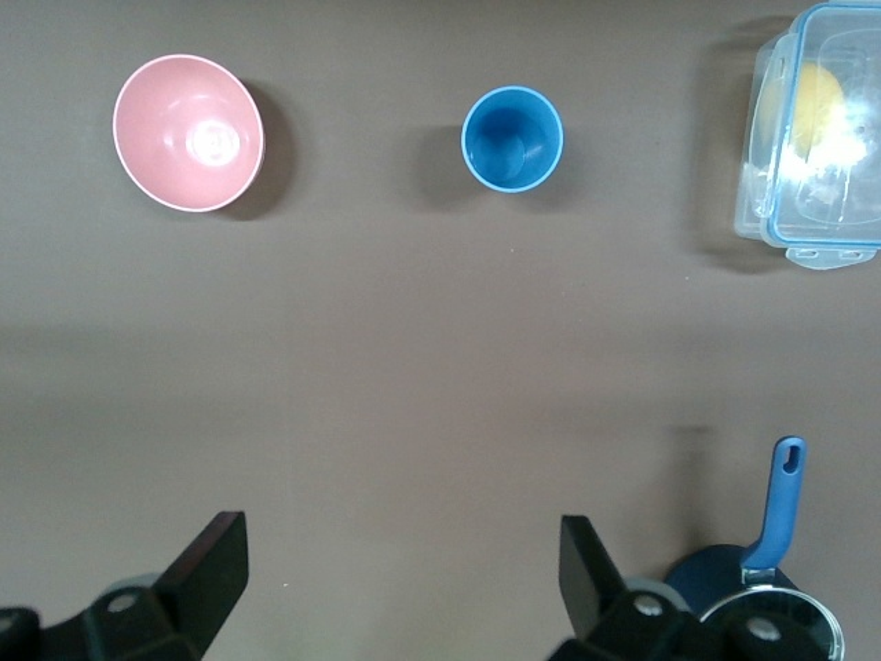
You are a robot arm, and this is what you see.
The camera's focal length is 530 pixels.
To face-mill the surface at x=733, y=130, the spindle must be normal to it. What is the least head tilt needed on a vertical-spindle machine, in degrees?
0
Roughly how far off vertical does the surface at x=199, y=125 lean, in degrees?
80
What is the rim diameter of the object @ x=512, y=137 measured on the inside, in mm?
76
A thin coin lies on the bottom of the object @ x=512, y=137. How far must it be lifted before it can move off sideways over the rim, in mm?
100
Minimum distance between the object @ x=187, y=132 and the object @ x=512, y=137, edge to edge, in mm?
186
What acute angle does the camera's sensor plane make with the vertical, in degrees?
78
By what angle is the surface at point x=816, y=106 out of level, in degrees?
9
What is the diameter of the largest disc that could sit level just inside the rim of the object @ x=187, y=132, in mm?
124
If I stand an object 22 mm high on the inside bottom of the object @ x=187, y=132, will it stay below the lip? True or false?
True.
